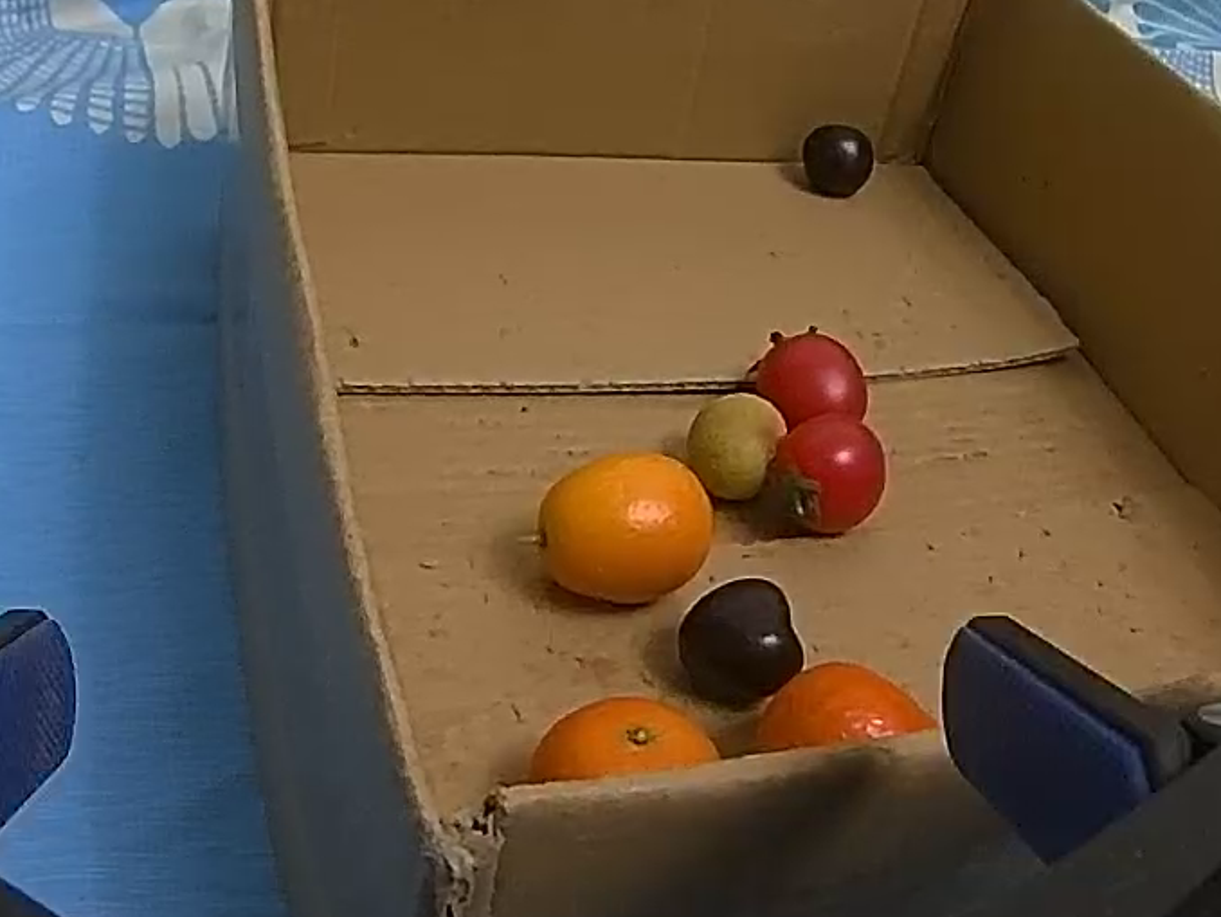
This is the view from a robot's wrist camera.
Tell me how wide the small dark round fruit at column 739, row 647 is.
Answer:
2.7 centimetres
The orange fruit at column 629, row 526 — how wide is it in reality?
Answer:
4.2 centimetres
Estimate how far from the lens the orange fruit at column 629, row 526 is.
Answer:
31.3 centimetres
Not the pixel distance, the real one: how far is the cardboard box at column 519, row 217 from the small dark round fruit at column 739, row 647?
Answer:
21.0 centimetres
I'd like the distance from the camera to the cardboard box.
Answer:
46.6 centimetres
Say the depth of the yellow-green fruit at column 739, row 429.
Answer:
36.1 centimetres
